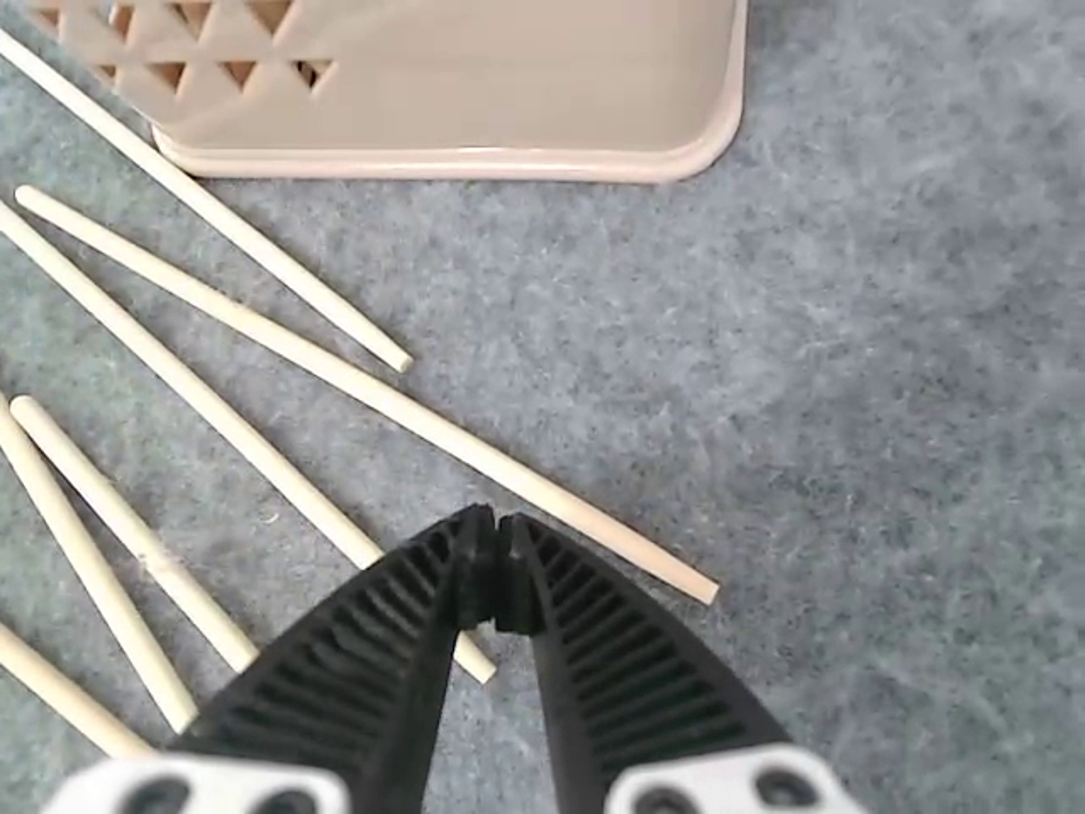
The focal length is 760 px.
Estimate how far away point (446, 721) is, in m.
0.15
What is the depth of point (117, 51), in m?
0.15
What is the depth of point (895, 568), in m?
0.14
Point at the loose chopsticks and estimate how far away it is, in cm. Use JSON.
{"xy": [373, 397], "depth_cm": 16.5}
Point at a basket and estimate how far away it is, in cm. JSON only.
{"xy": [458, 102], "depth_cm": 15.6}
